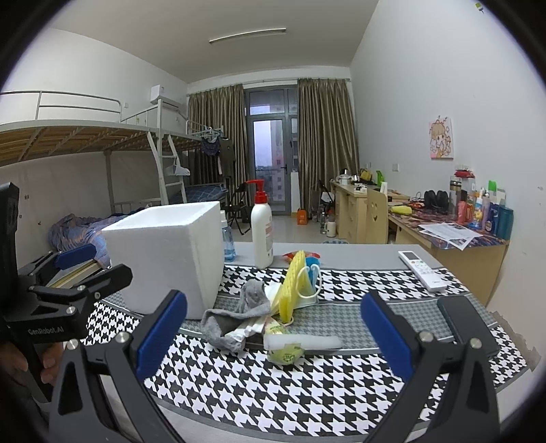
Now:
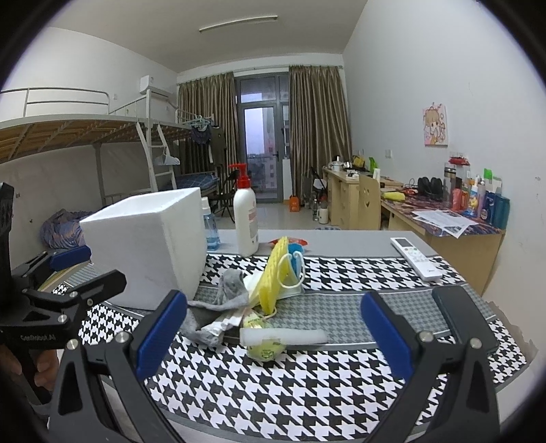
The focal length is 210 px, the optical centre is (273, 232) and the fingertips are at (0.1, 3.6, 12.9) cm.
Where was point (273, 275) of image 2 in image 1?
[292, 286]
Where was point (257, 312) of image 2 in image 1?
[276, 320]
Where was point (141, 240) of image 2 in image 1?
[166, 251]
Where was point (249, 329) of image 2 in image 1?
[272, 335]
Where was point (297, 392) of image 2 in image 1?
[315, 392]
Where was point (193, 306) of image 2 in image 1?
[217, 314]
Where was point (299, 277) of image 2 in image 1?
[315, 289]
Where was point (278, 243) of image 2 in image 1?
[296, 257]
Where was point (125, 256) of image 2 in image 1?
[149, 266]
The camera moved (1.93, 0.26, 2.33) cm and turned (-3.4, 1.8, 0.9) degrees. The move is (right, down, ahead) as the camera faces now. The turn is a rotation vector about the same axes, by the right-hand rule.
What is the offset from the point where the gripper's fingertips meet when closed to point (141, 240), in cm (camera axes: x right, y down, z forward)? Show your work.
In image 1: (166, 251)
Lens distortion: too large to triangulate
Depth ~ 24.1 cm
Right of the camera ~ -17.7 cm
Down from the camera ~ 1.1 cm
From the fingertips = (right, down, depth) - fingertips = (-17.7, 1.1, 24.1) - (0.1, 3.6, 12.9) = (-17.8, -2.5, 11.2) cm
Would the fingertips close on that exact spot? no
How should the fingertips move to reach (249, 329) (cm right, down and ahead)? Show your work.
In image 1: (272, 335)
Lens distortion: too large to triangulate
Depth ~ 20.3 cm
Right of the camera ~ -2.5 cm
Down from the camera ~ 10.2 cm
From the fingertips = (right, down, depth) - fingertips = (-2.5, 10.2, 20.3) - (0.1, 3.6, 12.9) = (-2.6, 6.6, 7.4) cm
Would the fingertips close on that exact spot? no
